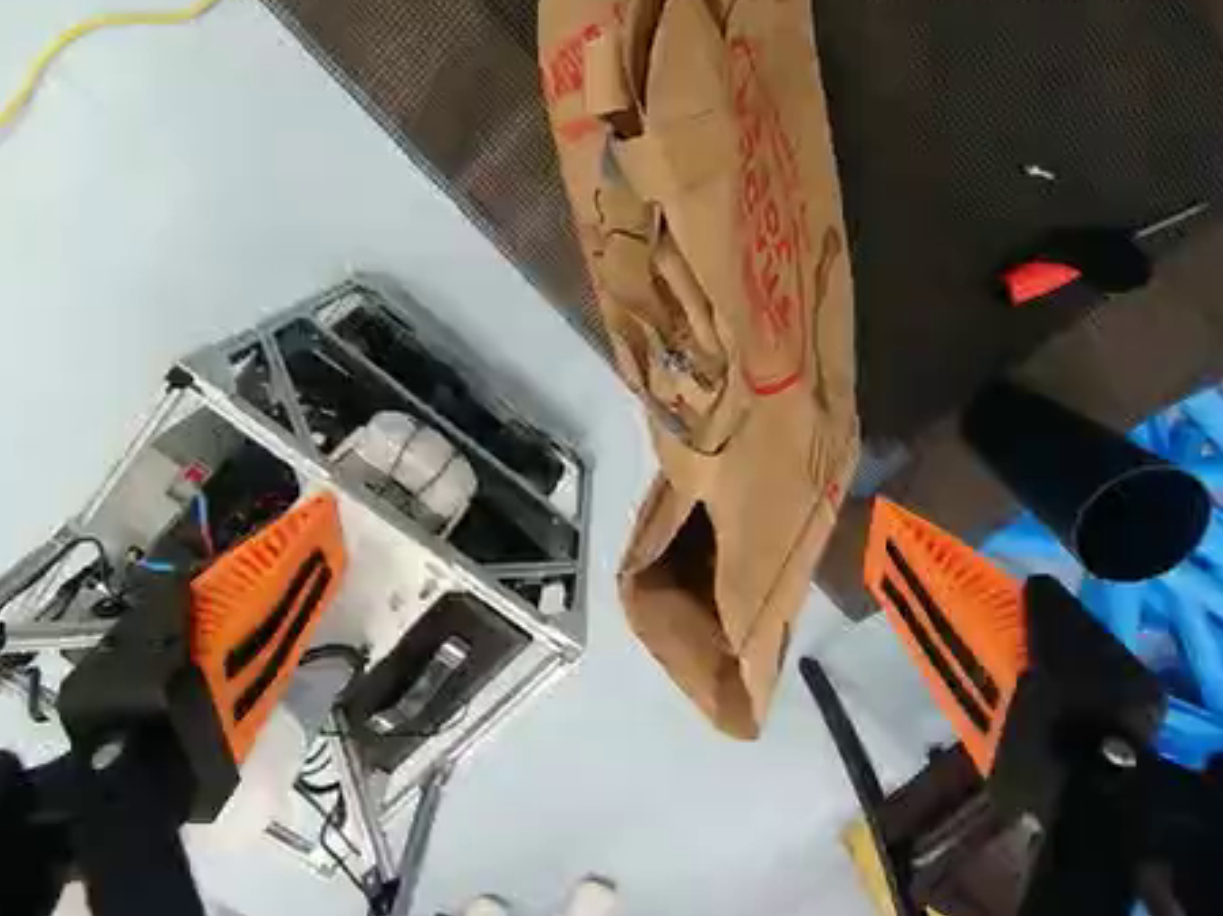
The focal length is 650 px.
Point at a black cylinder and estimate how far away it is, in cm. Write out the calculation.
Location: (1129, 512)
Edges: (1052, 527), (1109, 431)
Size in the image = sqrt((1109 - 1052)^2 + (527 - 431)^2) = 112 px
Physical size: about 7.8 cm
Depth = focal length * physical size / size in the image = 650 * 7.8 / 112 = 45.3 cm
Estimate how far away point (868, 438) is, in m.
0.576
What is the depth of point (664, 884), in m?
1.707
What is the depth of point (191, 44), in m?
1.058
